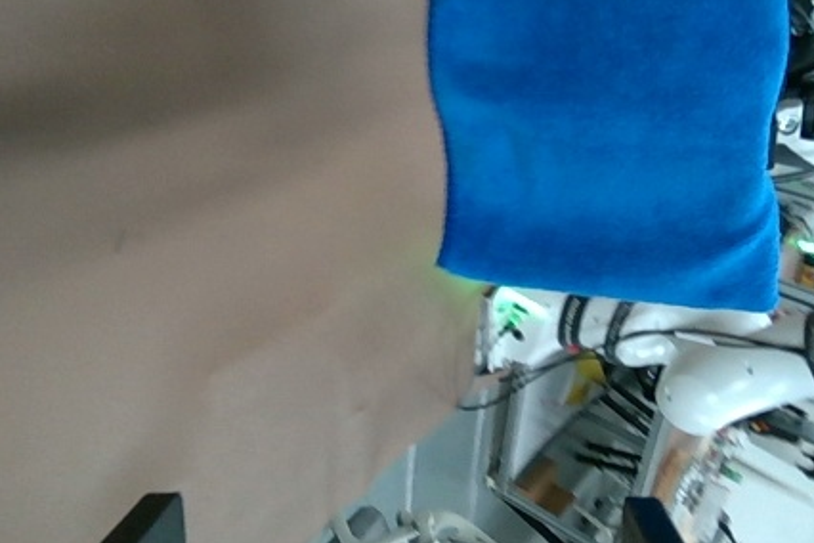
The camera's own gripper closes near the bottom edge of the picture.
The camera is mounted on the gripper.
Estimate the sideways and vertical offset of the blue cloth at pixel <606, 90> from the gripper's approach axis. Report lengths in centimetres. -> You'd move 7.3 centimetres to the right and 11.8 centimetres up.
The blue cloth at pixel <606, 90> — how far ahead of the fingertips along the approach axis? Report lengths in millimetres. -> 142 millimetres forward.
